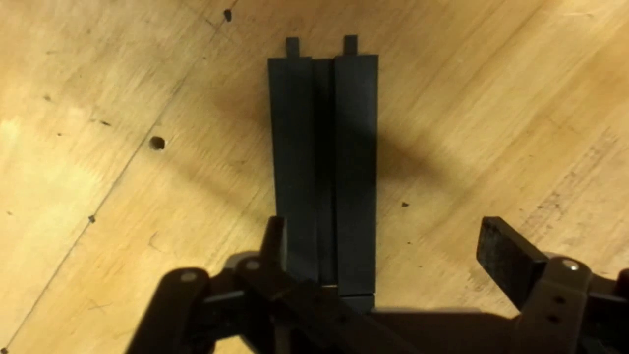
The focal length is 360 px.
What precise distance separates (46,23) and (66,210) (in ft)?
0.383

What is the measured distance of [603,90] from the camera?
9.04 inches

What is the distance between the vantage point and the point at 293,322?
89 millimetres

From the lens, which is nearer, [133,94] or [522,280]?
[522,280]

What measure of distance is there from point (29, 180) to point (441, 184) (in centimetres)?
27.1

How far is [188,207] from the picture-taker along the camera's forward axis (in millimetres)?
241

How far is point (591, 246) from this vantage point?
0.839 feet

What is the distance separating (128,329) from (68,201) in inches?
3.98

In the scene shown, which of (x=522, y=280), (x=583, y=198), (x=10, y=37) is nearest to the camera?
(x=522, y=280)

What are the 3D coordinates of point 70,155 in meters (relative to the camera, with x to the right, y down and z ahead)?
(-0.158, -0.015, 0.232)

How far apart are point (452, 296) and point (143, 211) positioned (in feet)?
0.738

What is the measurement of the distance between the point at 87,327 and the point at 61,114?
152mm

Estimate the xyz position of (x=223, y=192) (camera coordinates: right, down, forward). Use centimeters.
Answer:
(-6.1, 0.9, 23.9)

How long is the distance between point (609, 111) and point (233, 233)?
0.259 meters

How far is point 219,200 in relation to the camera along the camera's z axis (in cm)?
24.1

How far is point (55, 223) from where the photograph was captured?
0.796 ft

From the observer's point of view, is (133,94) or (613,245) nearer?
(133,94)

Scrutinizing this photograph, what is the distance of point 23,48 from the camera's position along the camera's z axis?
216 millimetres

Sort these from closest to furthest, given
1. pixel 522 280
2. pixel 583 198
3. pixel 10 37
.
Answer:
pixel 522 280
pixel 10 37
pixel 583 198

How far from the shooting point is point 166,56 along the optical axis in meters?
0.219

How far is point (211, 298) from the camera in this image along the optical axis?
10.7 centimetres

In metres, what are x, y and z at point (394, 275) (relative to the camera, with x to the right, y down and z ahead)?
(0.056, 0.069, 0.257)
